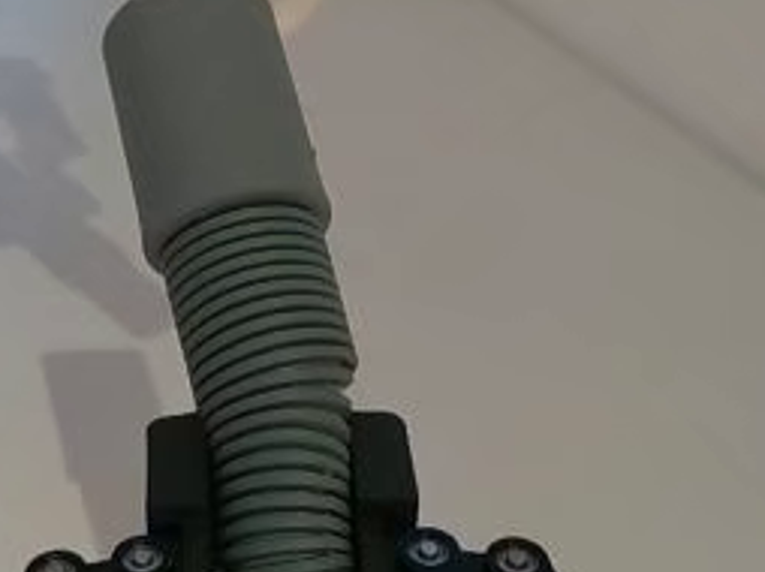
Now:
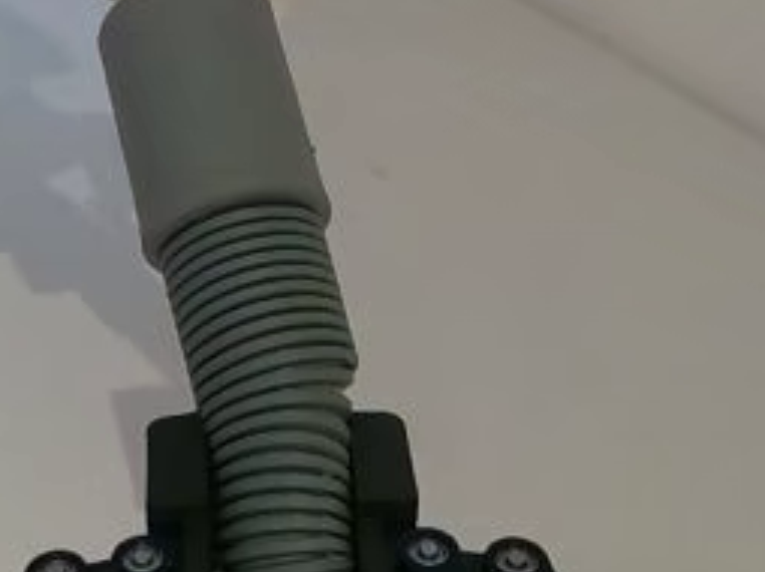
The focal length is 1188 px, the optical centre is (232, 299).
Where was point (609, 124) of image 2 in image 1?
[512, 107]
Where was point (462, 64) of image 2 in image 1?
[375, 36]
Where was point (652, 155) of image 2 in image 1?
[550, 139]
